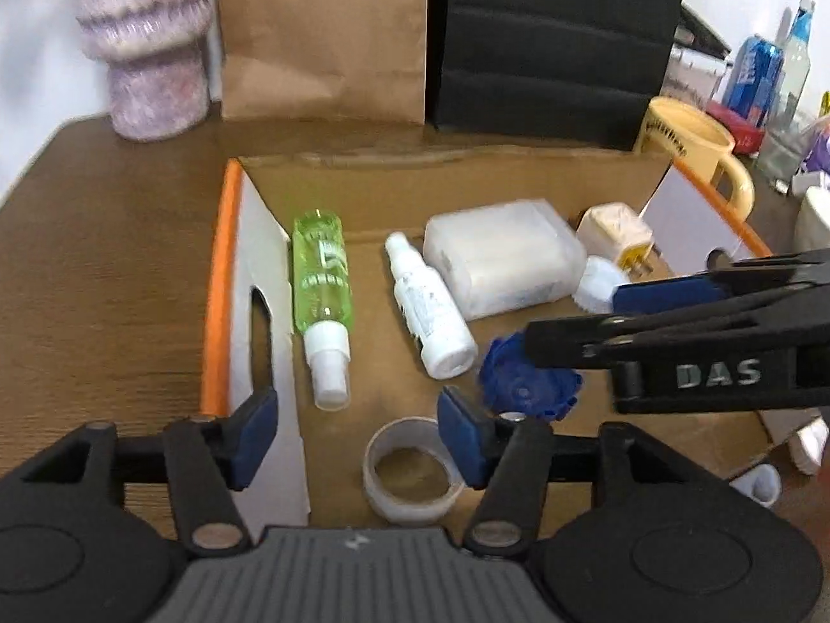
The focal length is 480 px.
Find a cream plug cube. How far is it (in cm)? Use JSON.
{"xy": [617, 234], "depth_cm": 29.5}
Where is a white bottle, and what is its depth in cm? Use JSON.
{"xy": [429, 314], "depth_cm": 25.0}
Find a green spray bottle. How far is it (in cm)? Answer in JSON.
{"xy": [322, 294], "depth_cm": 25.5}
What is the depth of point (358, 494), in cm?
20.5
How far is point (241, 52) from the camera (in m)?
0.437
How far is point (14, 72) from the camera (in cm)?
45.1
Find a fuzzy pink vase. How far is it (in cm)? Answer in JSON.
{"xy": [142, 13], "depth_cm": 33.7}
